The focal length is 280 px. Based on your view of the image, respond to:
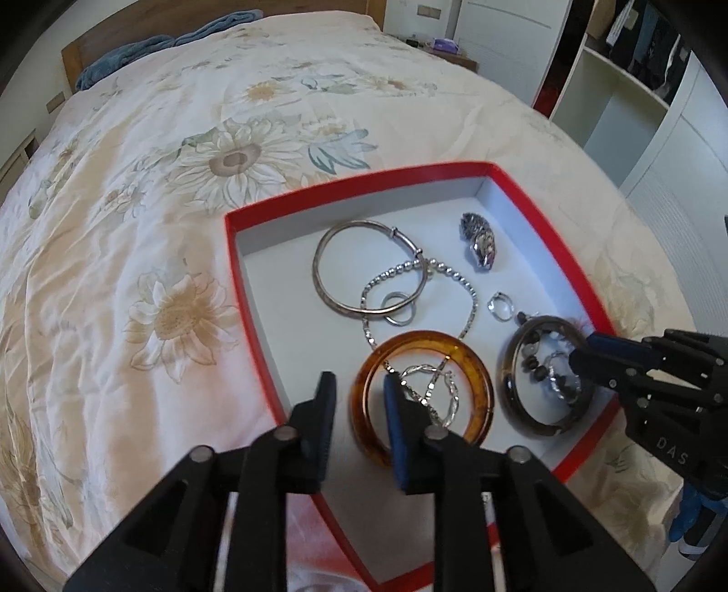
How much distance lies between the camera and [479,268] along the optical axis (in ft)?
0.602

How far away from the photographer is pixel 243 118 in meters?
0.253

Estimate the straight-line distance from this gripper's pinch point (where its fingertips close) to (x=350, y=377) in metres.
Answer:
0.014

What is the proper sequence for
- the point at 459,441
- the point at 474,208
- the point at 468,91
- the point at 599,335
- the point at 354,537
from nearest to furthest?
the point at 459,441, the point at 354,537, the point at 599,335, the point at 474,208, the point at 468,91

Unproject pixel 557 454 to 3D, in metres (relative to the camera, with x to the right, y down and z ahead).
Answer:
(0.126, 0.095, 0.127)

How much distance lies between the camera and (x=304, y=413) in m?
0.091

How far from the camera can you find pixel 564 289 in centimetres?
16.8

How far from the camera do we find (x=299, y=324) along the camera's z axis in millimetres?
153

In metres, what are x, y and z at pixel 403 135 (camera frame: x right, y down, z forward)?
(0.044, -0.174, 0.244)

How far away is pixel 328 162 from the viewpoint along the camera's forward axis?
214mm

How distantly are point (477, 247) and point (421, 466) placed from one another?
6.14 inches

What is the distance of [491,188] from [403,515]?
0.782ft

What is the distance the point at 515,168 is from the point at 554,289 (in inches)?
6.00

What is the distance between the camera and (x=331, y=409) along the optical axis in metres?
0.099

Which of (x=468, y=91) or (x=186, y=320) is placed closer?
(x=186, y=320)

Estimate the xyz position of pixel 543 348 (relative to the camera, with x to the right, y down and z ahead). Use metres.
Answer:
(0.124, 0.028, 0.159)

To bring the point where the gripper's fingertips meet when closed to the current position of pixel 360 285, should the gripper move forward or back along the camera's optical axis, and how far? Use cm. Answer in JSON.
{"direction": "forward", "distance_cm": 3.6}

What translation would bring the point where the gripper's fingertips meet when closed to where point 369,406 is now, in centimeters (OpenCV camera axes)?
(0.5, 1.6, 0.6)

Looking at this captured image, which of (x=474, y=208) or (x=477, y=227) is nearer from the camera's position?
(x=477, y=227)

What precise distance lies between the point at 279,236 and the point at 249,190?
0.068 m

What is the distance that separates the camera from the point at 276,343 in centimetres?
14.6

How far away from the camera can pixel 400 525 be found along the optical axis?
110 mm

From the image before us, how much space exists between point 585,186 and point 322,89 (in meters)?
0.378

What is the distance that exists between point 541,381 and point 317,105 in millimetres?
360

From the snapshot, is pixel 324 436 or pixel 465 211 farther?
pixel 465 211

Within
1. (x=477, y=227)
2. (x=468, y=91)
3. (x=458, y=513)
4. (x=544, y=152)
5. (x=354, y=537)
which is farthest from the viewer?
(x=468, y=91)

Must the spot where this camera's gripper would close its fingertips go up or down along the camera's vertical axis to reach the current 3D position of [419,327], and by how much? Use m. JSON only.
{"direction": "up", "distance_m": 0.023}
